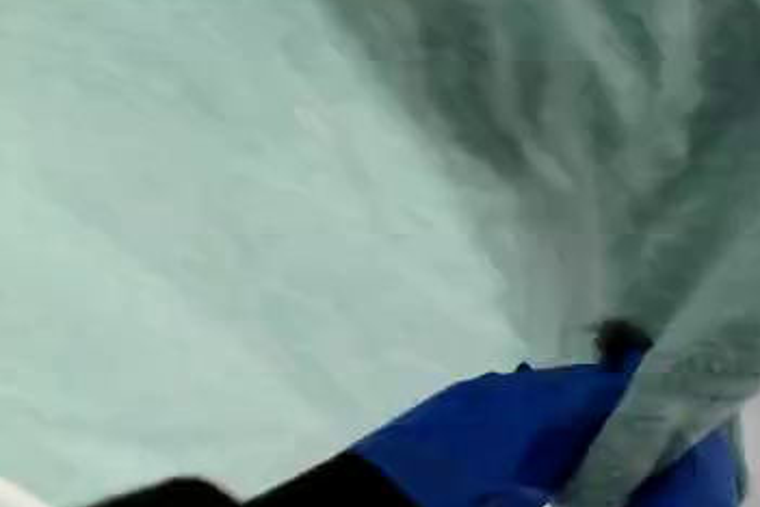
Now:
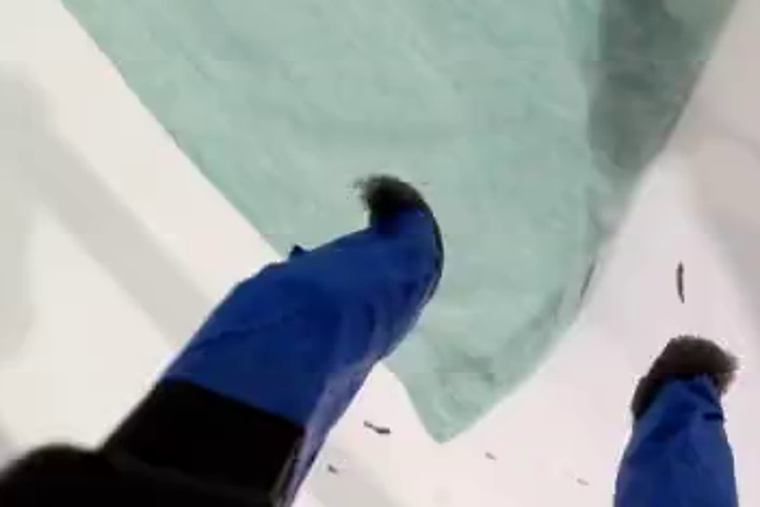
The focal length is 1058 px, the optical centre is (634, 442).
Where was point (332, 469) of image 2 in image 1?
out of view
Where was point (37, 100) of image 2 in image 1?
out of view
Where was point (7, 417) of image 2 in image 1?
out of view
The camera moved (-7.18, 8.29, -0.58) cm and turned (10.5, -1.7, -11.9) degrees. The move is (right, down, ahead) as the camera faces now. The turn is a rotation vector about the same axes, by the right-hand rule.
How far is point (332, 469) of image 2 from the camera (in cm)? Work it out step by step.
Match in image 1: out of view, so can't triangulate
Estimated depth ~ 38.7 cm
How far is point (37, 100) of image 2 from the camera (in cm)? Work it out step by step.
Match in image 1: out of view, so can't triangulate
Estimated depth ~ 36.1 cm
